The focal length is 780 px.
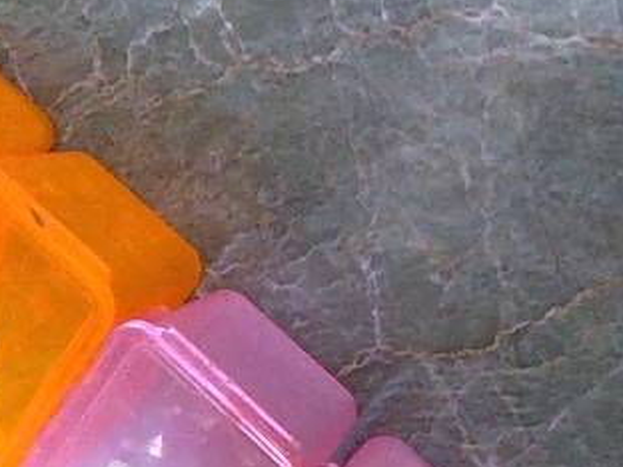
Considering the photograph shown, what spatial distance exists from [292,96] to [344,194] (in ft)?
0.047

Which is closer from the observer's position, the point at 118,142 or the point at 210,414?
the point at 210,414

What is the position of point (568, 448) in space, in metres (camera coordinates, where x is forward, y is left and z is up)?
(0.095, -0.032, -0.027)

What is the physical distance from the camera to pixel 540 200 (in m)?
0.092

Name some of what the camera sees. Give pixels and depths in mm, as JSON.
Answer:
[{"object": "pink containers", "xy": [192, 426], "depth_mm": 89}]

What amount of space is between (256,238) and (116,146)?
2.4 cm

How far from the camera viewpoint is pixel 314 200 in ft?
0.339

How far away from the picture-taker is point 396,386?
4.05 inches

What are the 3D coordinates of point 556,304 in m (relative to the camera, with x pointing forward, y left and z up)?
(0.093, -0.030, -0.009)

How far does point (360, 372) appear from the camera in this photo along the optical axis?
0.105 metres

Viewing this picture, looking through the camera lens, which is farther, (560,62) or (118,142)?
(118,142)

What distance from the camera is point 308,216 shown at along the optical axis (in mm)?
104

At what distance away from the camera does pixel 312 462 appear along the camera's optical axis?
89 mm

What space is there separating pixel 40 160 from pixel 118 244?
0.64 inches

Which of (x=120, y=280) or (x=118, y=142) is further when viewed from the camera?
(x=118, y=142)

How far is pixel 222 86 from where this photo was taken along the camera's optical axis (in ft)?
0.347

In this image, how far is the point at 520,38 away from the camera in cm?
9.0

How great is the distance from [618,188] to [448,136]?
21 mm
